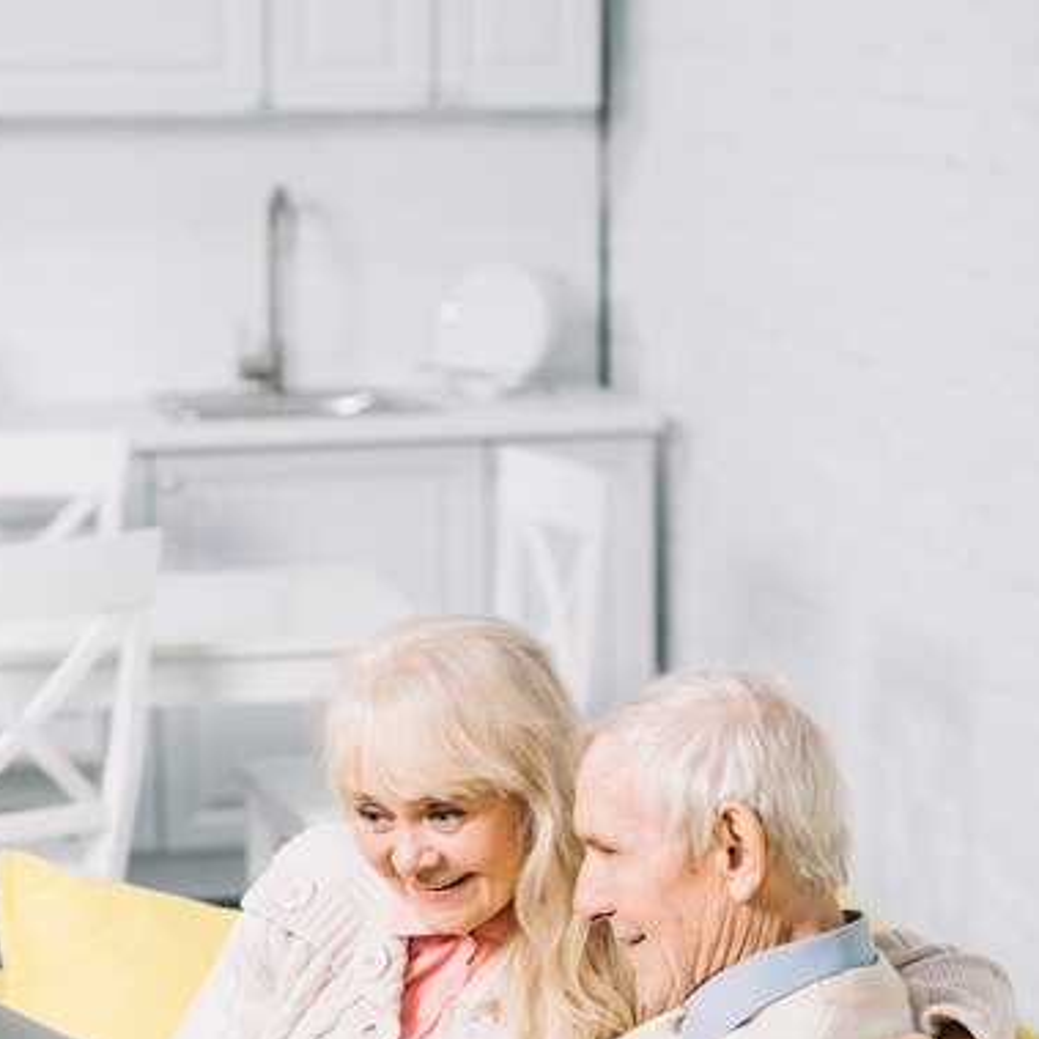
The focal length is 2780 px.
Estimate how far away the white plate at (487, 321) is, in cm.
579.3
